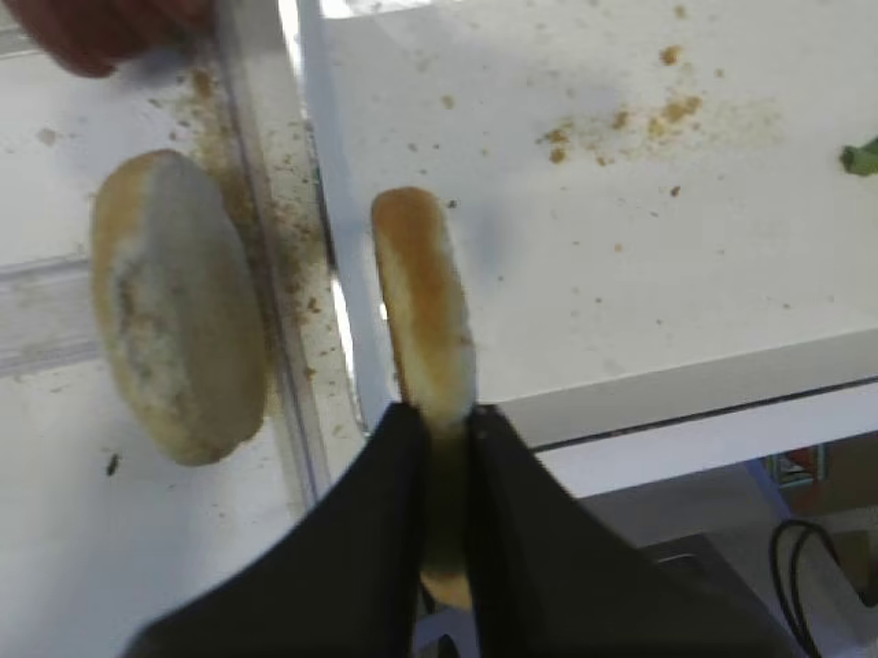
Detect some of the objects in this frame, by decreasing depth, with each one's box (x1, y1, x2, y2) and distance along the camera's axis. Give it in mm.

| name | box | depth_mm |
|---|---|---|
| black cable | [770, 520, 840, 658] | 459 |
| white cutting board | [0, 52, 306, 658] | 250 |
| white cutting board | [299, 0, 878, 444] | 247 |

